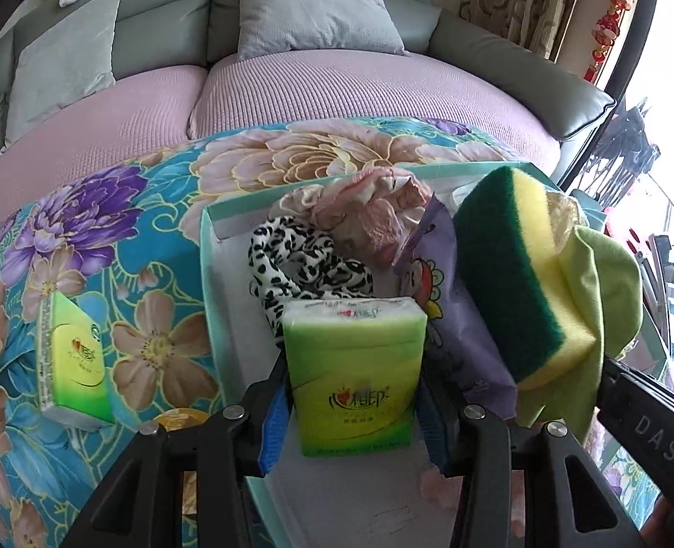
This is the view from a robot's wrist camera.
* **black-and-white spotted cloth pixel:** 300,261
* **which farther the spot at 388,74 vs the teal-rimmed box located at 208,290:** the spot at 388,74
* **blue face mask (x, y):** not in view
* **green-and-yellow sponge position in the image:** 512,266
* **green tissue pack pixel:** 352,365
